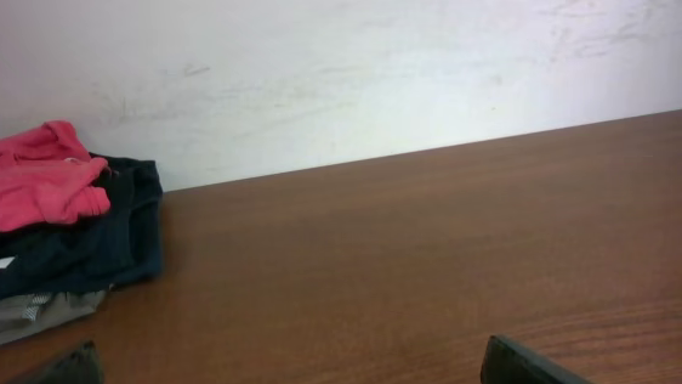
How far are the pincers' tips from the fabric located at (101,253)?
336 millimeters
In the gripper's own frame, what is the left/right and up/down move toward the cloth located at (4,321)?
259 millimeters left; 162 millimeters down
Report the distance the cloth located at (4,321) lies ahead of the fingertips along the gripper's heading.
201 millimeters
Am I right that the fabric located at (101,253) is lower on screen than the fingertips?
no
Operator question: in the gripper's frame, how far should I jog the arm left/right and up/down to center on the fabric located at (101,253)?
186 millimeters left; 122 millimeters down
